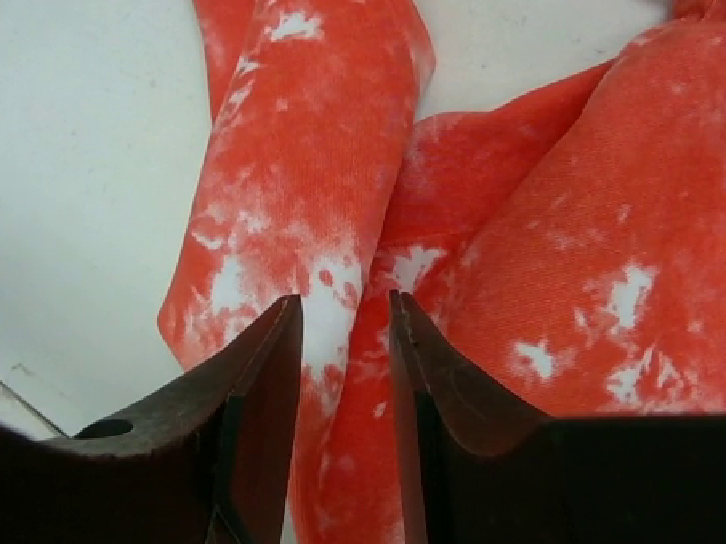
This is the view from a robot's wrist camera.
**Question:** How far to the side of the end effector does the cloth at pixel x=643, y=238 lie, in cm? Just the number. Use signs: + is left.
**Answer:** -9.3

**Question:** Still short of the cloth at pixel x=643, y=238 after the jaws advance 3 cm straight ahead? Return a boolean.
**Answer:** True

